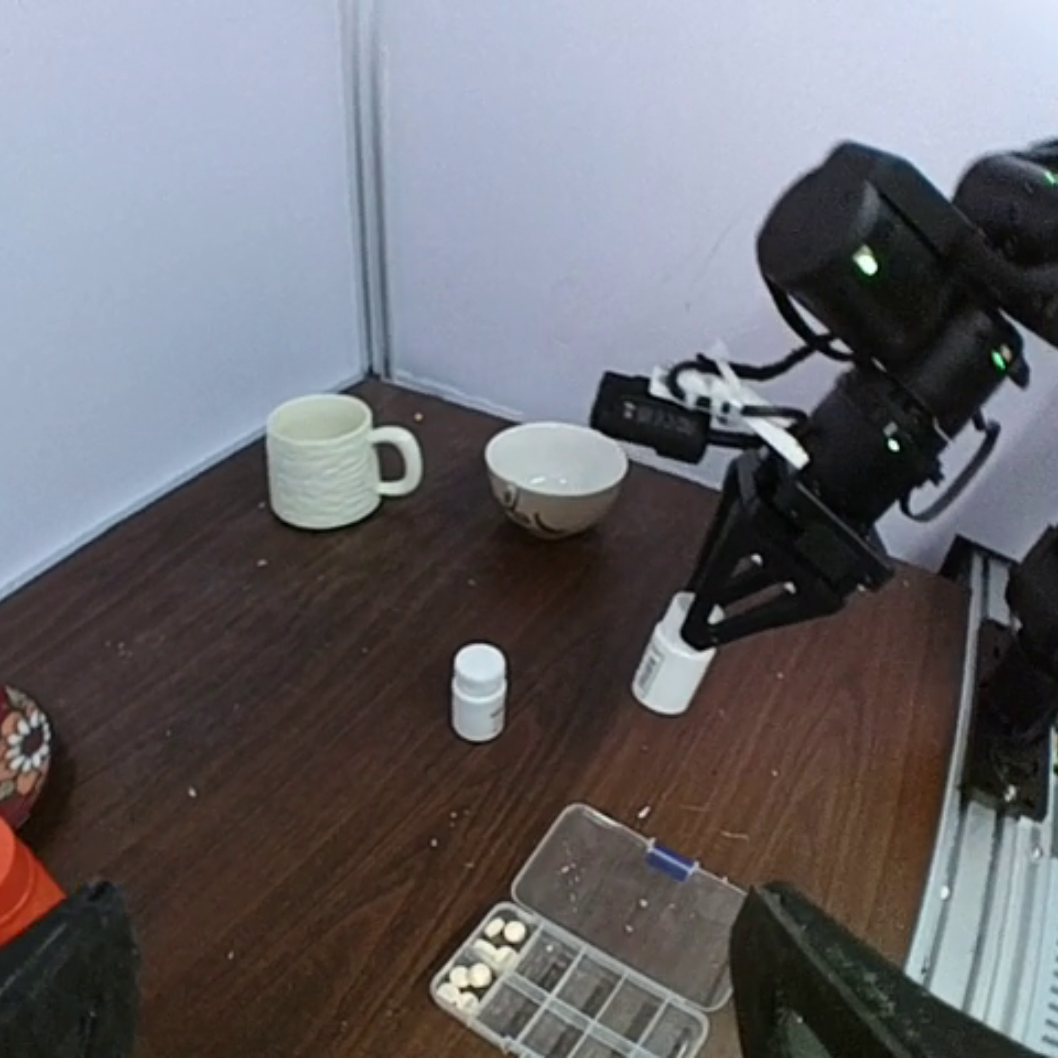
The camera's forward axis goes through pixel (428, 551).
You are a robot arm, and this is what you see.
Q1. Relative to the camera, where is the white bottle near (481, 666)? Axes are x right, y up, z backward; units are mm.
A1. (30, -67, -430)

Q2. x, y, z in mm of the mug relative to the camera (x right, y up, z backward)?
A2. (-87, 68, -602)

